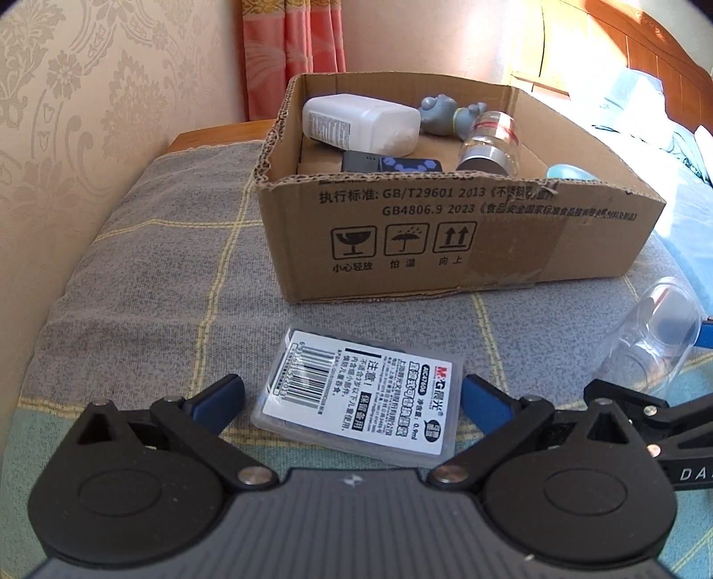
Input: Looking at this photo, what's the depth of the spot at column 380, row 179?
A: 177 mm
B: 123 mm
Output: B: 123 mm
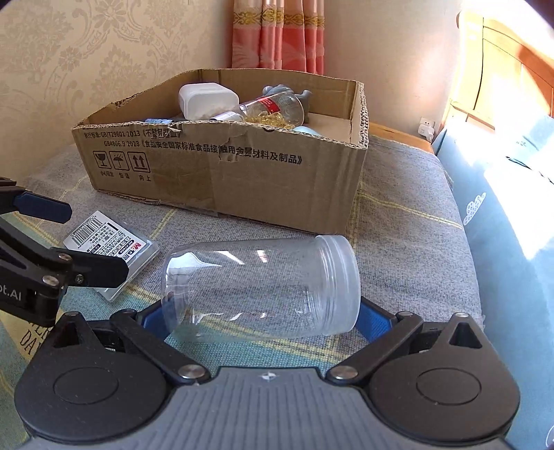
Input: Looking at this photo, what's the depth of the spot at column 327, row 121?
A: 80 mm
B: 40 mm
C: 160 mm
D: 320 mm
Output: D: 320 mm
